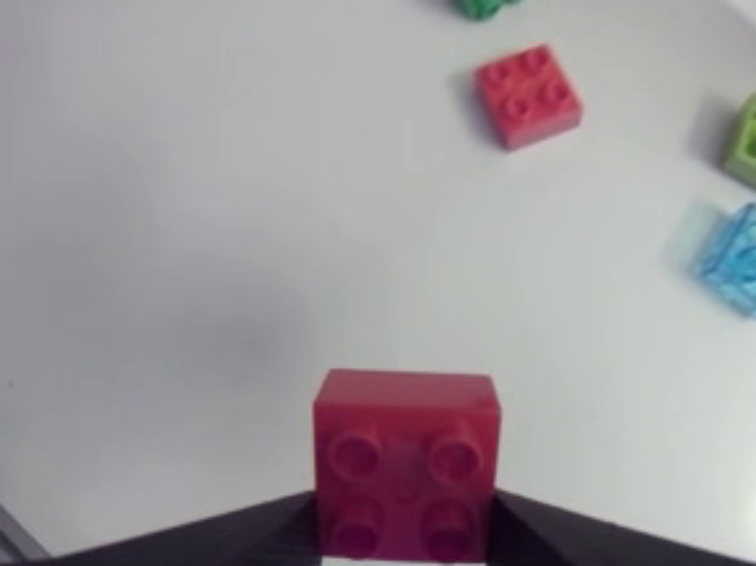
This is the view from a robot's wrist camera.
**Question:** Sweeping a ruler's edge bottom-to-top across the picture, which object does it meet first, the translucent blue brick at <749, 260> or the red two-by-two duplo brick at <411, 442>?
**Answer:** the red two-by-two duplo brick

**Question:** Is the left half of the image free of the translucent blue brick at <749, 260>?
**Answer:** yes

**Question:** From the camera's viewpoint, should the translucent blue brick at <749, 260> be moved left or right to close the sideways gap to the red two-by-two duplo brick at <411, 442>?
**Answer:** left

